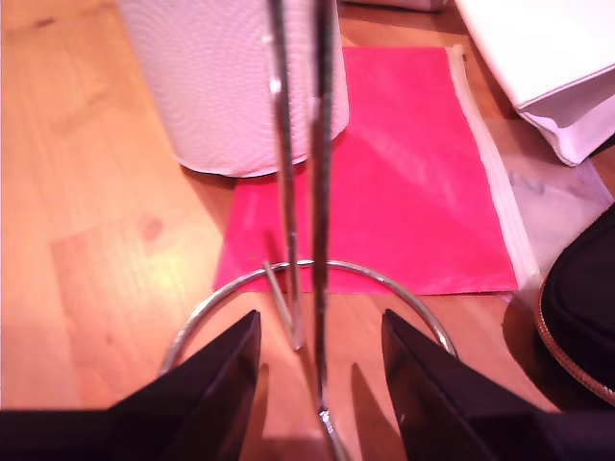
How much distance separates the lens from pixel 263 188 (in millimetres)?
276

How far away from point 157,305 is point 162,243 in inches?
1.65

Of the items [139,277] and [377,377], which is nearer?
[377,377]

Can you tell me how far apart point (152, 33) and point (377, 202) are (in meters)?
0.15

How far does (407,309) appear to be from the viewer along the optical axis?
21.8 centimetres

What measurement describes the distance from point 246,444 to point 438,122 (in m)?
0.24

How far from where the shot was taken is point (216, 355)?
0.328 ft

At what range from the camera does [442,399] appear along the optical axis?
8.5 centimetres

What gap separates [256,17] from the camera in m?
0.22

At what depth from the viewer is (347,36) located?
1.344ft

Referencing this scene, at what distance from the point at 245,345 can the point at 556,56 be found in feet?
0.83

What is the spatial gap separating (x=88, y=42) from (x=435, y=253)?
0.38 metres

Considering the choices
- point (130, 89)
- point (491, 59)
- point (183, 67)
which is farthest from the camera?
point (130, 89)

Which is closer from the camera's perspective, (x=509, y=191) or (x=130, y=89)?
(x=509, y=191)

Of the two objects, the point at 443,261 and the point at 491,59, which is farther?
the point at 491,59

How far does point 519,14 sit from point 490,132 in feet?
0.26

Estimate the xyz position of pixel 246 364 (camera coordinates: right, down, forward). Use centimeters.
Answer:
(-1.7, 3.3, 11.1)

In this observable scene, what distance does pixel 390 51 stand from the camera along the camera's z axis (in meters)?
0.39

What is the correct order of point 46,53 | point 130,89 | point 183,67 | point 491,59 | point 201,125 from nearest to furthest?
1. point 183,67
2. point 201,125
3. point 491,59
4. point 130,89
5. point 46,53

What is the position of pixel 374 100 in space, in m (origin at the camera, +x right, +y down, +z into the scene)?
(0.046, -0.102, 0.333)

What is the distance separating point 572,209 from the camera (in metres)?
0.26

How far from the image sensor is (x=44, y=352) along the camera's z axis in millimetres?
207

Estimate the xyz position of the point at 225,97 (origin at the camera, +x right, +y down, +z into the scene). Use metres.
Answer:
(-0.048, -0.074, 0.238)
